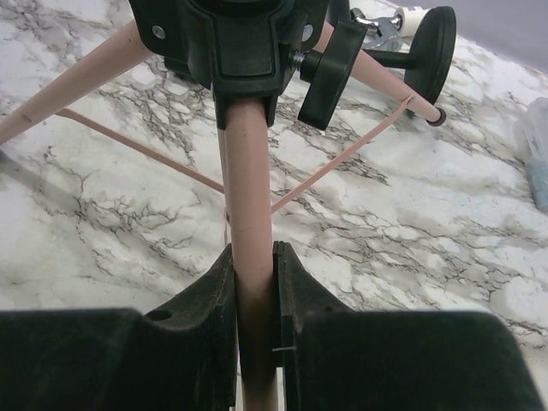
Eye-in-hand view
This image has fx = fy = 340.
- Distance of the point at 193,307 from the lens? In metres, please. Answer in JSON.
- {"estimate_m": 0.080}
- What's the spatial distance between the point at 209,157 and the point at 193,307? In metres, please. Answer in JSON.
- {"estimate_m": 0.274}
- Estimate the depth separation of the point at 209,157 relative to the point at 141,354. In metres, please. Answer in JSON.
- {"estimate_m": 0.298}
